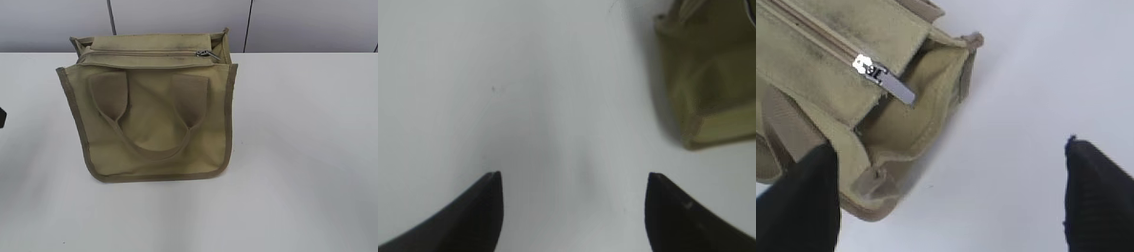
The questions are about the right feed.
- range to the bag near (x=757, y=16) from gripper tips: 206 millimeters
